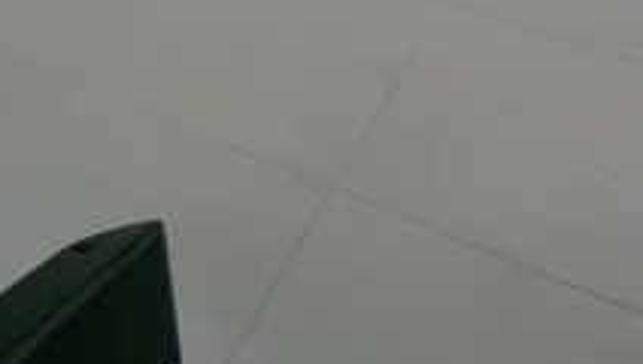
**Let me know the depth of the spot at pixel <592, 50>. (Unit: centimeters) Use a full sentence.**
The spot at pixel <592, 50> has a depth from the camera of 23.4 cm.

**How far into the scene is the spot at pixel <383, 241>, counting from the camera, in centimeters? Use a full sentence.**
The distance from the camera to the spot at pixel <383, 241> is 21.2 cm.

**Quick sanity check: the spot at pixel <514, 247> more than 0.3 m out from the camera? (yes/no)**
no

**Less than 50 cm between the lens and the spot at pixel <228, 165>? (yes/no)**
yes

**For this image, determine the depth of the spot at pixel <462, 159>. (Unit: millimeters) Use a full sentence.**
The distance from the camera to the spot at pixel <462, 159> is 222 mm.

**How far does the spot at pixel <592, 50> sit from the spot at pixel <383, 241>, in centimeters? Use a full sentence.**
The estimated distance from the spot at pixel <592, 50> to the spot at pixel <383, 241> is 10.8 cm.

